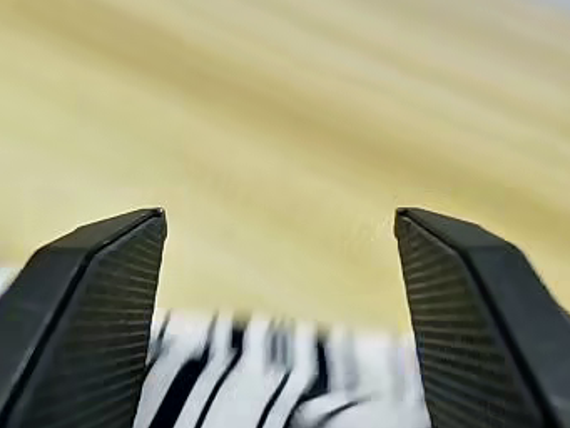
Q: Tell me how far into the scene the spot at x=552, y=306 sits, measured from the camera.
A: About 6.3 cm from the camera.
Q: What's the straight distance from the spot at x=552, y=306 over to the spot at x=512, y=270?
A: Looks like 0.7 cm.
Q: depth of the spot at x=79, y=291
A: 6.6 cm or so.
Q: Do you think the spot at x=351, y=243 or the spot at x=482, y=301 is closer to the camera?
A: The spot at x=482, y=301 is in front.
